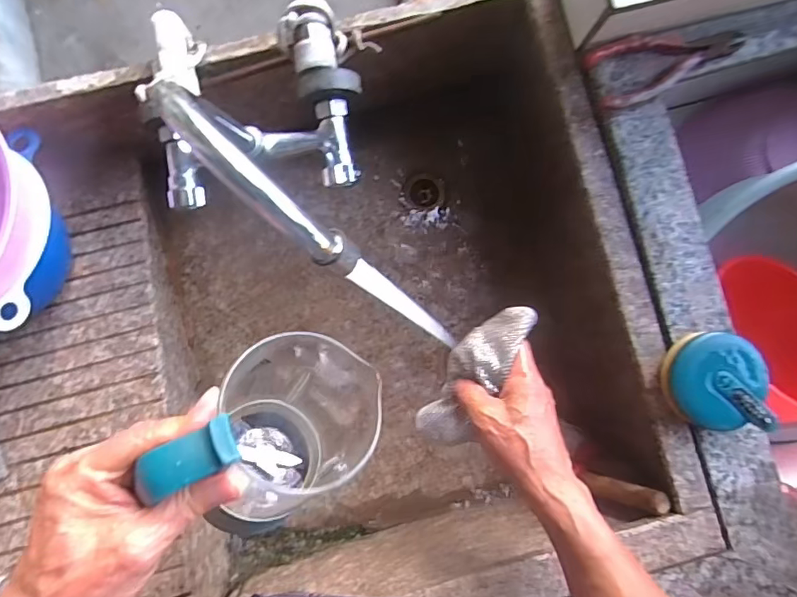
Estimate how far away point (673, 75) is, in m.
0.473
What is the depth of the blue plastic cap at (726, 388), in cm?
46.3
